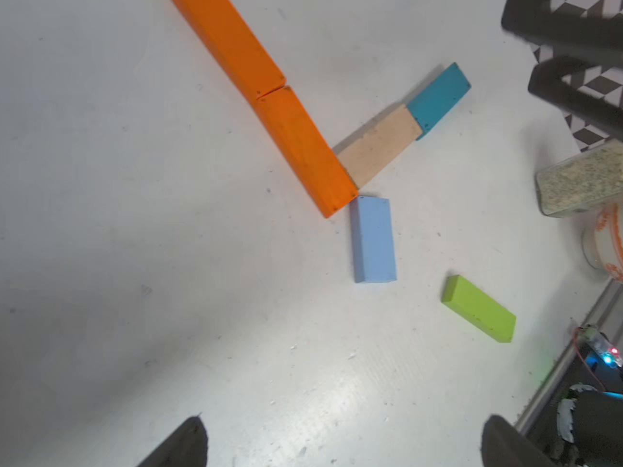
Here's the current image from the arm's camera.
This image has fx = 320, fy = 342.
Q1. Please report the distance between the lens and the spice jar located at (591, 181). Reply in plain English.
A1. The spice jar located at (591, 181) has a depth from the camera of 30.0 centimetres.

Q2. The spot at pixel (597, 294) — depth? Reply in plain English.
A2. From the viewpoint of this photo, the spot at pixel (597, 294) is 35.6 centimetres away.

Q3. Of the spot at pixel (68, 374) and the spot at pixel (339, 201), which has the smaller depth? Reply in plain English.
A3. Between the spot at pixel (339, 201) and the spot at pixel (68, 374), the nearer to the camera turns out to be the spot at pixel (68, 374).

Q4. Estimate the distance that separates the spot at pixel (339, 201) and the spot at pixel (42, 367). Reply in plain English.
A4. The straight-line distance between the spot at pixel (339, 201) and the spot at pixel (42, 367) is 18.7 centimetres.

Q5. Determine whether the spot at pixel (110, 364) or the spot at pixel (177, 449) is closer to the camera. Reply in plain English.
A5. When the spot at pixel (110, 364) and the spot at pixel (177, 449) are compared by distance to the camera, the closer is the spot at pixel (177, 449).

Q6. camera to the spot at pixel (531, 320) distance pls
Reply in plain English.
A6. From the lens, the spot at pixel (531, 320) is about 30.6 centimetres away.

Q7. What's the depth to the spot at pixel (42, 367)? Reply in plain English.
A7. Measured from the camera, the spot at pixel (42, 367) is 16.3 centimetres away.

